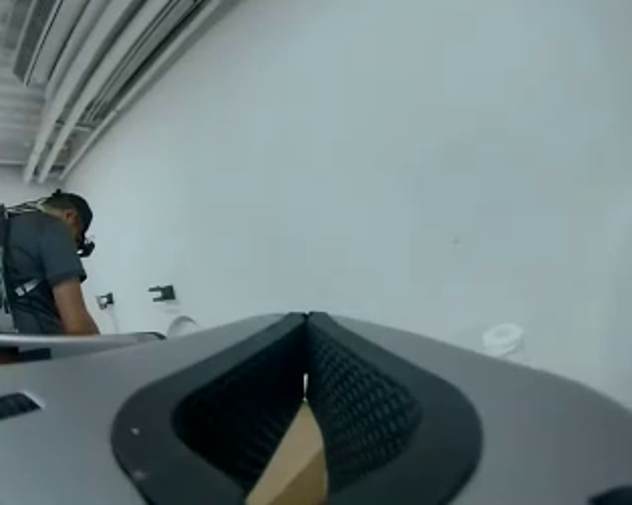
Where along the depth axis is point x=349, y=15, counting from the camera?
approx. 946 millimetres

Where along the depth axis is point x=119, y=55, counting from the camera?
approx. 1374 millimetres

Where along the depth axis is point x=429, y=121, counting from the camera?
approx. 905 millimetres

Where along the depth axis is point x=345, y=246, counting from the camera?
approx. 1169 millimetres

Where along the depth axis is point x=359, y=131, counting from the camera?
approx. 1043 millimetres

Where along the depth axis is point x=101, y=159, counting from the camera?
approx. 2283 millimetres

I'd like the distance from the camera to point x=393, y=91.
approx. 939 millimetres

